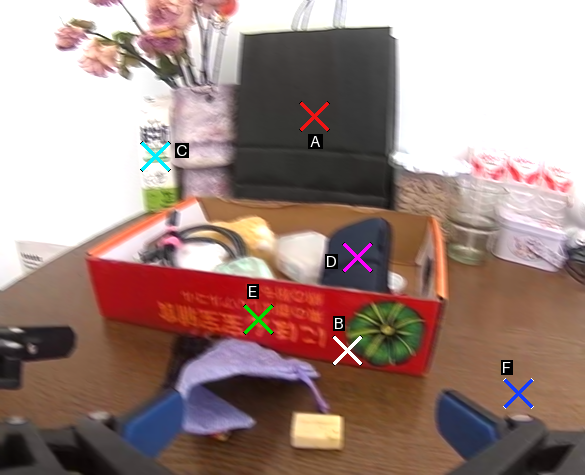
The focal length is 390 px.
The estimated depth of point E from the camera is 0.304 meters.
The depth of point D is 0.335 meters.
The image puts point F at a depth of 0.253 meters.
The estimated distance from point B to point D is 0.084 meters.
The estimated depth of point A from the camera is 0.579 meters.
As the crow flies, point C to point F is 0.700 meters.
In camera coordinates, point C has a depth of 0.714 meters.
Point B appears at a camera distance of 0.290 meters.
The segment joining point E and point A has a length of 0.378 meters.
